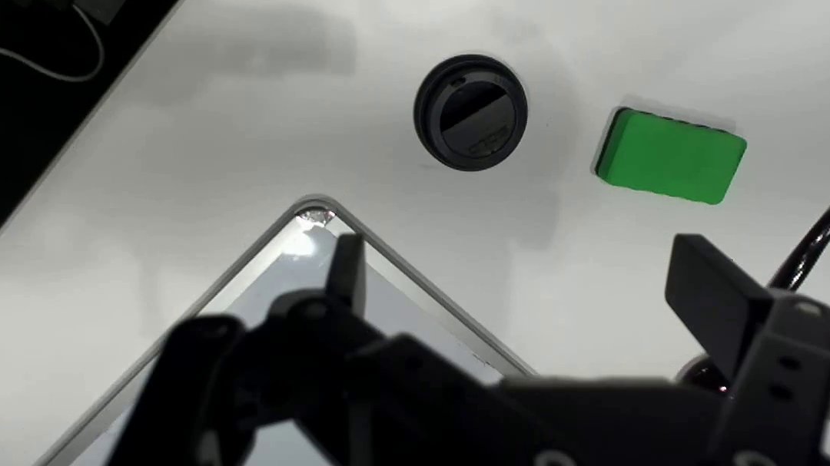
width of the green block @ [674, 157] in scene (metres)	0.05
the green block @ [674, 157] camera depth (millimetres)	411
